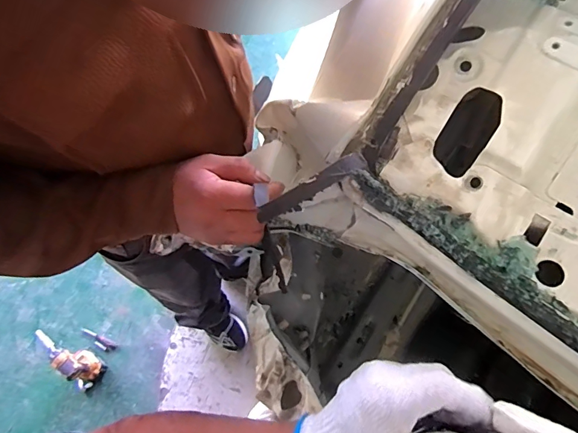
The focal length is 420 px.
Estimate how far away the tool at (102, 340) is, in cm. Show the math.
Opposite edges: (81, 330), (115, 349)
Physical size across the view ≈ 14.7 cm
Size in pixels = √((115 − 81)² + (349 − 330)²) = 39 px
Depth = focal length × physical size / size in pixels = 420 × 14.7 / 39 = 158.3 cm
